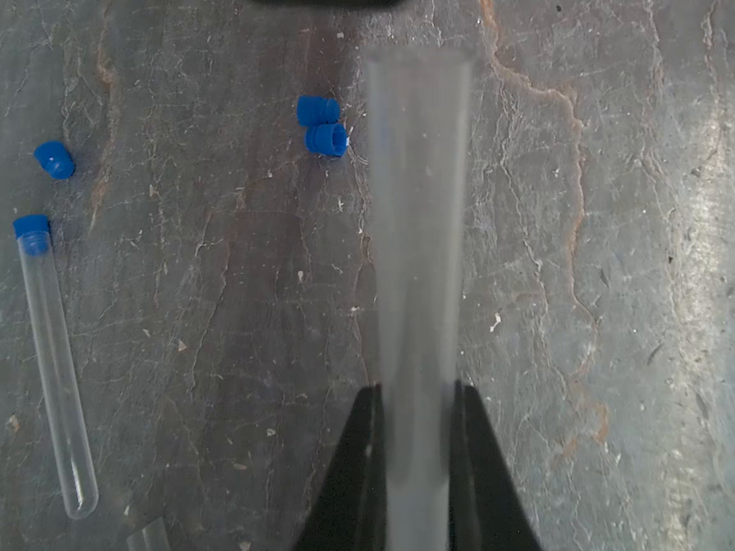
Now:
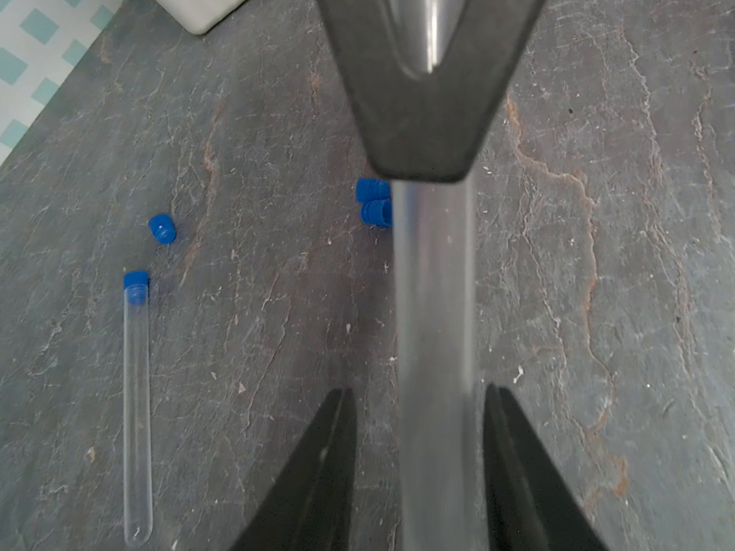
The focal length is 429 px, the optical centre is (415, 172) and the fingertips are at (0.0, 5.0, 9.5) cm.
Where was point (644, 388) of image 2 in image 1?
[630, 333]
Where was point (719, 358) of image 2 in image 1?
[711, 300]
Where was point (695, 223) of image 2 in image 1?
[696, 149]
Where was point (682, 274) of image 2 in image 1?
[677, 209]
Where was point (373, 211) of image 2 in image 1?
[321, 137]
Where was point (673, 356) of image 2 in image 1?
[662, 299]
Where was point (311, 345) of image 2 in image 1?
[258, 295]
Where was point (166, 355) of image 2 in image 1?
[85, 312]
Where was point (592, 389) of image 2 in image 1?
[575, 335]
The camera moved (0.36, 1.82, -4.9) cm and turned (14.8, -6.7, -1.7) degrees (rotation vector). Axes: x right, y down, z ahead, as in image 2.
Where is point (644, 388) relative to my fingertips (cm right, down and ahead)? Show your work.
Same point in image 1: (630, 333)
Lens distortion: small
With the camera's turn undone = (630, 333) rotated by (-14.8, 6.7, 1.7) degrees = (731, 506)
Disparity in y = 506 - 388 = 118 px
Pixels from centre = 506 - 172 = 334 px
Depth = (focal length * move down - pixels from centre * move ahead) / disparity = (429 * 1.82 - 334 * (-4.9)) / 118 = (780.78 - (-1636.6)) / 118 = 2417.38 / 118 = 20.5 cm
Right of the camera ≈ 10.9 cm
Down from the camera ≈ 9.7 cm
Offset = (right, down, depth) - fingertips = (10.9, 9.7, 20.5) - (0.0, 5.0, 9.5) = (10.9, 4.7, 11.0) cm
Is that point where the fingertips would close? no
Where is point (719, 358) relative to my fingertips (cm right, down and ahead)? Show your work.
Same point in image 1: (711, 300)
Lens distortion: small
With the camera's turn undone = (711, 300) rotated by (-14.8, 6.7, 1.7) degrees = (834, 469)
Disparity in x = 834 - 719 = 115 px
Pixels from centre = 834 - 415 = 419 px
Depth = (focal length * move right - pixels from centre * move ahead) / disparity = (429 * 0.36 - 419 * (-4.9)) / 115 = (154.44 - (-2053.1)) / 115 = 2207.54 / 115 = 19.2 cm
Right of the camera ≈ 13.6 cm
Down from the camera ≈ 7.8 cm
Offset = (right, down, depth) - fingertips = (13.6, 7.8, 19.2) - (0.0, 5.0, 9.5) = (13.6, 2.8, 9.7) cm
Is that point where the fingertips would close? no
